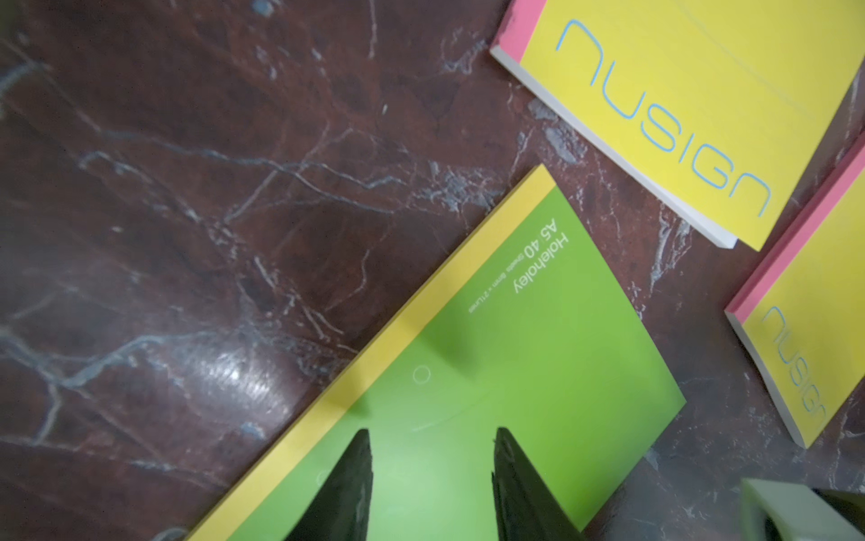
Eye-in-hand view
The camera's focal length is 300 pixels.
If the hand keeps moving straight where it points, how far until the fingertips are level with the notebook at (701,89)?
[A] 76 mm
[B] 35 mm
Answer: [A] 76 mm
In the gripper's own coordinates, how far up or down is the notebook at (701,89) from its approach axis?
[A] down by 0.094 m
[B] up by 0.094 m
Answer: [B] up by 0.094 m
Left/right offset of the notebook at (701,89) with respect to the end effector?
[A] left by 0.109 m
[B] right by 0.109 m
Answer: [B] right by 0.109 m
